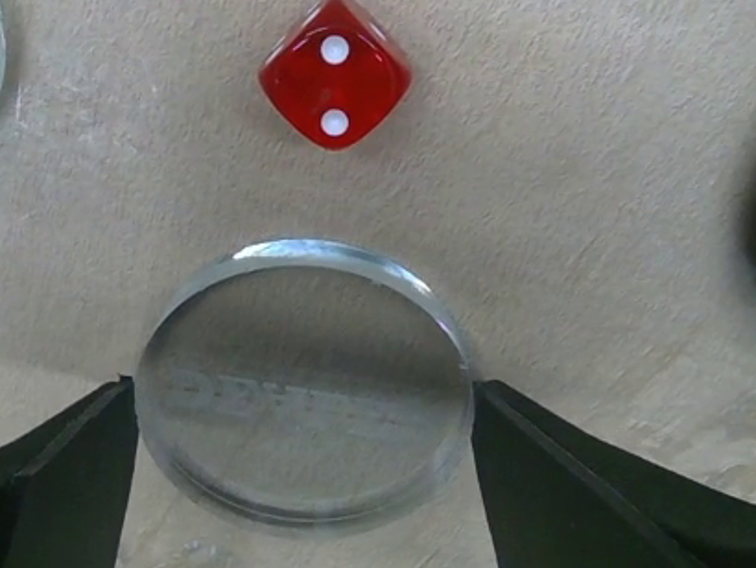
the die located at 338,72, width roughly 1.9 cm
